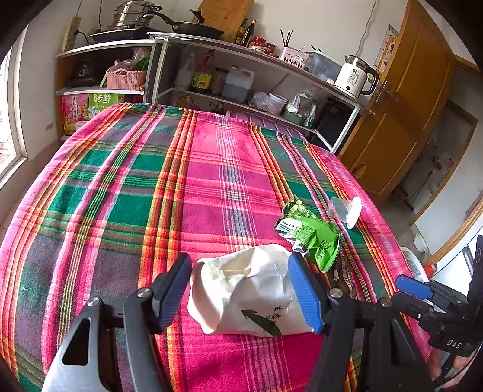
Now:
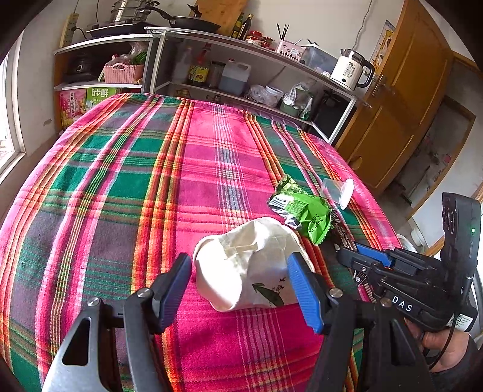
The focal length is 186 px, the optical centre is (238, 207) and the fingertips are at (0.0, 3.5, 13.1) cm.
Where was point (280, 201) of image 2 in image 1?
[287, 226]
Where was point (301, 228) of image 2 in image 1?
[308, 255]
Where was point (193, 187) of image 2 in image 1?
[197, 212]
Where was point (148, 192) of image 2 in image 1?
[150, 218]
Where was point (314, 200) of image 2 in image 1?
[322, 224]
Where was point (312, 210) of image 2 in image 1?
[320, 236]
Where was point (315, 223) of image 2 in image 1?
[322, 249]
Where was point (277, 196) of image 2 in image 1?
[285, 220]
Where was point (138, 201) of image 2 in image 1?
[140, 229]
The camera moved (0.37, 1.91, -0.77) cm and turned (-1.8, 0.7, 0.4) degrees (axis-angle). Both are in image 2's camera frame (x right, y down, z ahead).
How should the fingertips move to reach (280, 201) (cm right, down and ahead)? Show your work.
Same point in image 1: (287, 226)
Lens distortion: small
Corrected for the turn = (287, 226) rotated by (1.8, -0.7, -0.4) degrees = (285, 220)
Shift in y = 220 - 201 = 19 px
Pixels from centre = 220 - 207 = 13 px
Depth = (focal length · move down - pixels from centre · move ahead) / shift = (186 · 1.91 - 13 · (-0.77)) / 19 = (355.26 - (-10.01)) / 19 = 365.27 / 19 = 19.2 cm
Right of the camera = (x - centre x) · depth / focal length = (280 - 238) · 19.2 / 186 = 4.3 cm
Down from the camera = (y - centre y) · depth / focal length = (201 - 207) · 19.2 / 186 = -0.6 cm
Offset = (right, down, depth) - fingertips = (4.3, -0.6, 19.2) - (0.0, 3.5, 13.1) = (4.3, -4.1, 6.1) cm
Between the fingers? no
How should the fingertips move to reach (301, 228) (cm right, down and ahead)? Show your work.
Same point in image 1: (308, 255)
Lens distortion: too large to triangulate
Estimated depth ≈ 17.6 cm
Right of the camera ≈ 6.2 cm
Down from the camera ≈ 2.1 cm
Offset = (right, down, depth) - fingertips = (6.2, 2.1, 17.6) - (0.0, 3.5, 13.1) = (6.2, -1.4, 4.5) cm
Between the fingers? no
